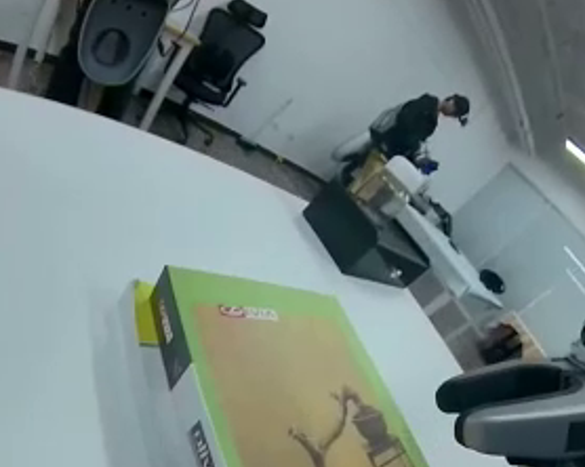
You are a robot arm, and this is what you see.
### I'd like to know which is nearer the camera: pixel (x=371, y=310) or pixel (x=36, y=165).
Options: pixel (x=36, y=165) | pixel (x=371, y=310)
pixel (x=36, y=165)

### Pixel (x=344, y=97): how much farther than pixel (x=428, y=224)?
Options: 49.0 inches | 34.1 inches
49.0 inches

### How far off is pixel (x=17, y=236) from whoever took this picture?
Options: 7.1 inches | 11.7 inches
7.1 inches

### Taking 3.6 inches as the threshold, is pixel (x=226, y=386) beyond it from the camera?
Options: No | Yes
Yes

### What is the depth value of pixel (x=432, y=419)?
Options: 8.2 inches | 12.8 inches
12.8 inches

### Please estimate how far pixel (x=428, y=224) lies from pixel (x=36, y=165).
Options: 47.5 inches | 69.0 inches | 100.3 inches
100.3 inches

